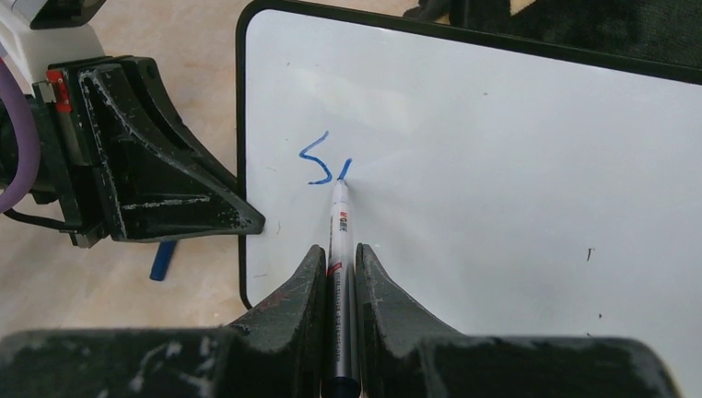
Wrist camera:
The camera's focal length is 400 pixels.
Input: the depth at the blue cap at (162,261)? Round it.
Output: 34 cm.
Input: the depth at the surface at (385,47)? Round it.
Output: 17 cm.
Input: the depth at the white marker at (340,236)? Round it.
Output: 16 cm.
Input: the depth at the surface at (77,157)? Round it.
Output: 21 cm.
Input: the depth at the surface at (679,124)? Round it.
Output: 15 cm.
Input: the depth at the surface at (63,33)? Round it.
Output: 21 cm.
